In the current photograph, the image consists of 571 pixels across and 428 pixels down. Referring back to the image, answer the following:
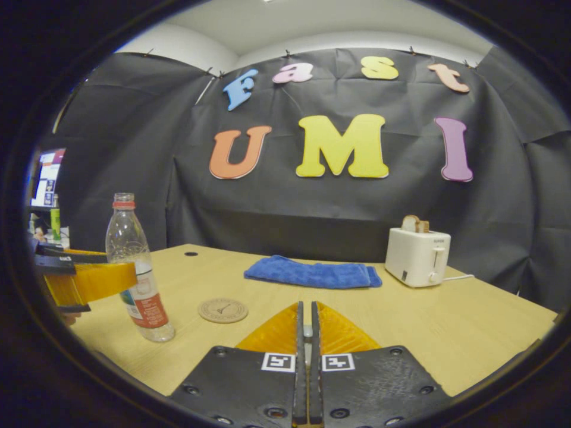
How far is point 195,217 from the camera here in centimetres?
98.8

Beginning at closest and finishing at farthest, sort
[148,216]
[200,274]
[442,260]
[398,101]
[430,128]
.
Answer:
[442,260] < [200,274] < [430,128] < [398,101] < [148,216]

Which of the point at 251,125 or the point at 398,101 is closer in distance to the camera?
the point at 398,101

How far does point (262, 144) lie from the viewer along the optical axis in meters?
0.88

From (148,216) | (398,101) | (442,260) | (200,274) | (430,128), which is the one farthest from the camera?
(148,216)

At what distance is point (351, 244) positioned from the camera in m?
0.71

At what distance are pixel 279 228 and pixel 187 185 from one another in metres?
0.60

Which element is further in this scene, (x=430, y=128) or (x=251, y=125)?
(x=251, y=125)

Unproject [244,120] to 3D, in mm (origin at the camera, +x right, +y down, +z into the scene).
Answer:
(-234, -582, 944)

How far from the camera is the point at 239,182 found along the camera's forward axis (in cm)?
90.5

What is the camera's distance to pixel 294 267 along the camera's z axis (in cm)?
55.8

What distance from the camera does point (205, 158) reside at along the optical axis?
0.97 metres

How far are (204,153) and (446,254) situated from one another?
3.838 ft

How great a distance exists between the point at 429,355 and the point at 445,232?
24.42 inches

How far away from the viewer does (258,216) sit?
845 millimetres

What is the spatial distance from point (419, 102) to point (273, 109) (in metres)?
0.71

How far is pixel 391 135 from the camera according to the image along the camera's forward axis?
64.0 cm

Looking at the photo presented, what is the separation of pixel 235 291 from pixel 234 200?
0.58 m

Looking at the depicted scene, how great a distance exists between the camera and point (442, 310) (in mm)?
255

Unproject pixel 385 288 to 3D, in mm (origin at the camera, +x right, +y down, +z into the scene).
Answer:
(261, 218, 434)

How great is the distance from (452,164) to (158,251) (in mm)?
1257

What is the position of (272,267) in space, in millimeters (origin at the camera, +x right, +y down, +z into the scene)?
(-40, 172, 546)
